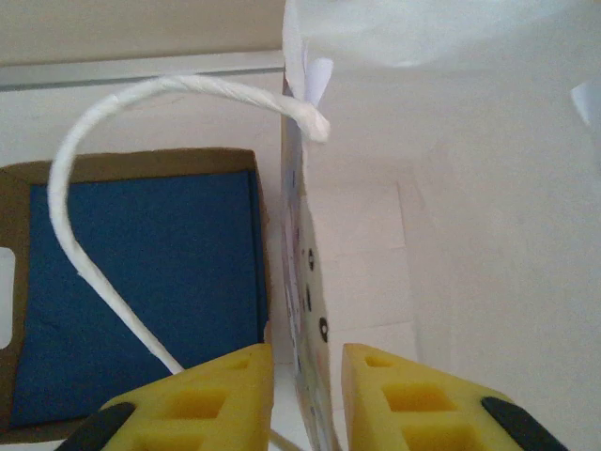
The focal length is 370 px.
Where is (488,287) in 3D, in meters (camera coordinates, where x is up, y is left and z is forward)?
(-0.061, -0.183, 0.358)

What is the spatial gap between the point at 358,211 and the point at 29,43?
0.37 m

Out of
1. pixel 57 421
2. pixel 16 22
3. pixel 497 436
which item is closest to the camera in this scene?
pixel 497 436

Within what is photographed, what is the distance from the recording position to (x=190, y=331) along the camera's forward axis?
12.82 inches

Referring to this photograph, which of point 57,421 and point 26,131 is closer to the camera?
point 57,421

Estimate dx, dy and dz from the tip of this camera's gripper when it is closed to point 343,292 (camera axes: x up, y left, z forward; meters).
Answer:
(-0.029, -0.038, 0.256)

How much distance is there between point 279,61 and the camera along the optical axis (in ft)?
1.31

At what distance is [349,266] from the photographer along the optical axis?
35.5 cm

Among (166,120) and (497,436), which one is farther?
(166,120)

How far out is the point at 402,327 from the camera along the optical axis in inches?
13.69

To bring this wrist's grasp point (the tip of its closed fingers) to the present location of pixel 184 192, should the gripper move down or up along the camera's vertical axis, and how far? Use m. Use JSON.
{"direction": "up", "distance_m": 0.066}

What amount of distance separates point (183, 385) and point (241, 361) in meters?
0.01

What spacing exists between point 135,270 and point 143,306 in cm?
3.4

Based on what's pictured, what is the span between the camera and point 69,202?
33.8cm

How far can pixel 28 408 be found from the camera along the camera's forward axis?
0.30 metres

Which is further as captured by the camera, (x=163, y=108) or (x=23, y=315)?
(x=163, y=108)

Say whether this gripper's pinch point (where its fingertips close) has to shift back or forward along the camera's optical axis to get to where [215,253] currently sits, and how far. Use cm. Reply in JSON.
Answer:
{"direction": "forward", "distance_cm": 24.6}

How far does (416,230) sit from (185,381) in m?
0.33

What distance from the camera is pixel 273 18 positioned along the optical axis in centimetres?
37.3

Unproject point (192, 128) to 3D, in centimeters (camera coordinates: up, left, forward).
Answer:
(9.7, 10.9, 37.0)

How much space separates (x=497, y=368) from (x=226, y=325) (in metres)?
0.26

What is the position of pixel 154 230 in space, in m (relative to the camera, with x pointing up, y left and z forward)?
(-0.005, 0.135, 0.339)

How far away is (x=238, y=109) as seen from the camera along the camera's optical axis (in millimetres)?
378

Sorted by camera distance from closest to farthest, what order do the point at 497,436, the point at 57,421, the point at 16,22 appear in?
the point at 497,436 < the point at 57,421 < the point at 16,22

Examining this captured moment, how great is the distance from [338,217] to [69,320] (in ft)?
0.85

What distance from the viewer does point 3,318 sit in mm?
312

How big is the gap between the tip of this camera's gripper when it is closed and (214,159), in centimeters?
26.0
